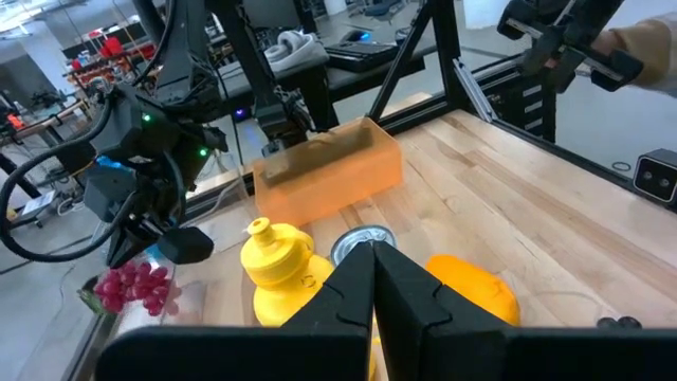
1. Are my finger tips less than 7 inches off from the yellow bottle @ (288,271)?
Yes.
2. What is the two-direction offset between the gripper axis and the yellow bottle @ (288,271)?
Left by 1.9 inches and down by 3.1 inches.
